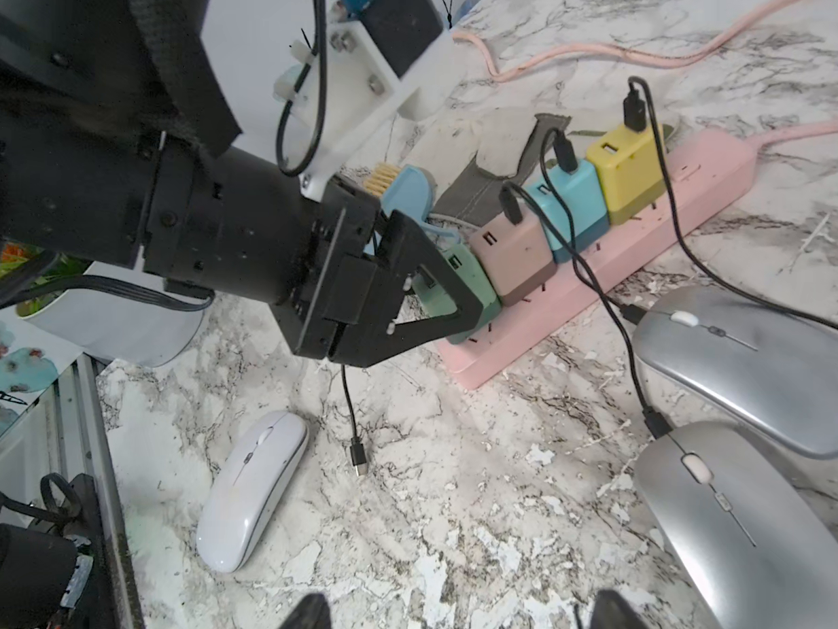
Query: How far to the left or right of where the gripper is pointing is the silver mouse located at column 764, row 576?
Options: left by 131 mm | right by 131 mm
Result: right by 131 mm
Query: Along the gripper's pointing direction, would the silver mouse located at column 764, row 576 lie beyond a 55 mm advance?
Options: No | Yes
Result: Yes
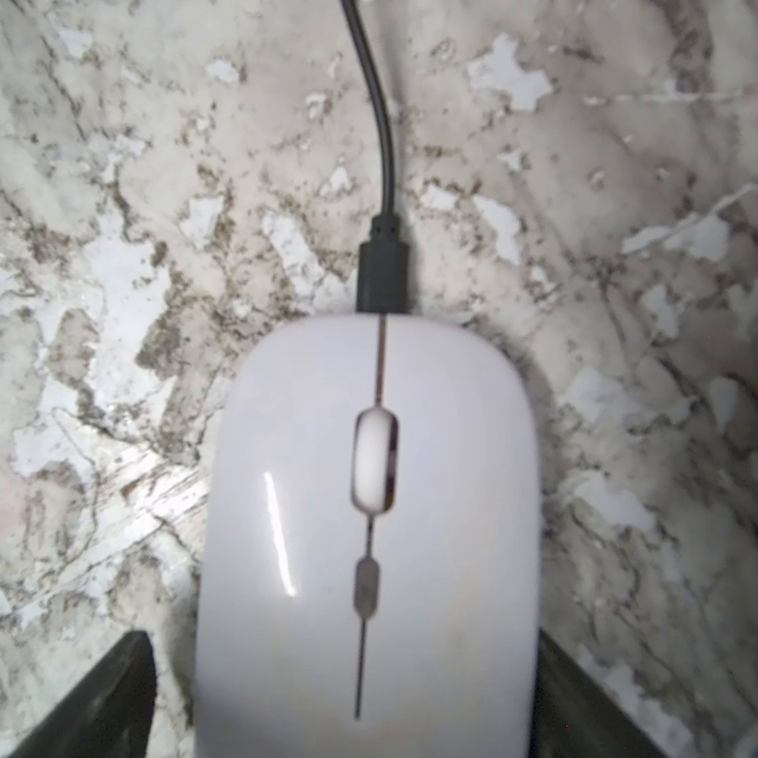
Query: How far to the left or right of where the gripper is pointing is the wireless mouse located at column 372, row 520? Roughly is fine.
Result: Right by 8 mm
